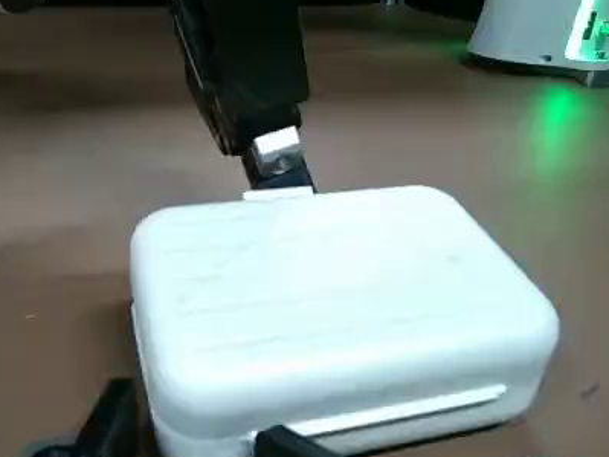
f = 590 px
### distance gripper fingertips→the box located at [341, 320]? No need to be exact. Spell it out.
four centimetres

